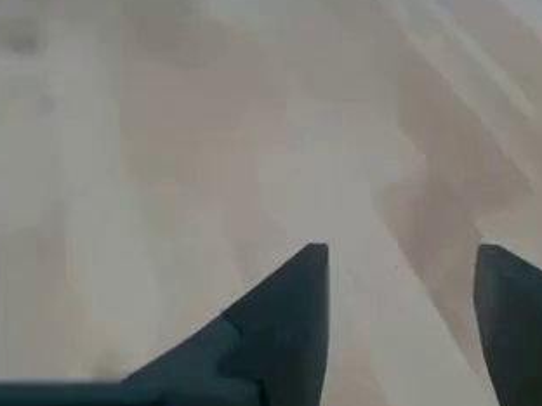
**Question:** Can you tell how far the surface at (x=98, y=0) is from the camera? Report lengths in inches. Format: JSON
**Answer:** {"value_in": 22}

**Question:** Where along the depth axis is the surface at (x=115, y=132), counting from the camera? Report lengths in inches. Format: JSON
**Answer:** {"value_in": 17}

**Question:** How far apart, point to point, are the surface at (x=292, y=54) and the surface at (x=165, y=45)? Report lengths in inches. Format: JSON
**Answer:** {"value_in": 4}

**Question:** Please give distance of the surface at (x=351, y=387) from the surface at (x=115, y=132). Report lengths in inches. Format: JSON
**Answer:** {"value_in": 10}

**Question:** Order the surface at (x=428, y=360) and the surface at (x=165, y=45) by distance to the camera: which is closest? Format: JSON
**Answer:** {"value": "surface at (x=428, y=360)"}

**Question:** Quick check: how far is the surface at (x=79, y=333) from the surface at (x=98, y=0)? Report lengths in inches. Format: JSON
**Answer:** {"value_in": 14}

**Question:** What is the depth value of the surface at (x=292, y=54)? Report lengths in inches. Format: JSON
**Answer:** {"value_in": 18}

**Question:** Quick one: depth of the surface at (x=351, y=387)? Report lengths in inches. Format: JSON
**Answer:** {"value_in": 12}

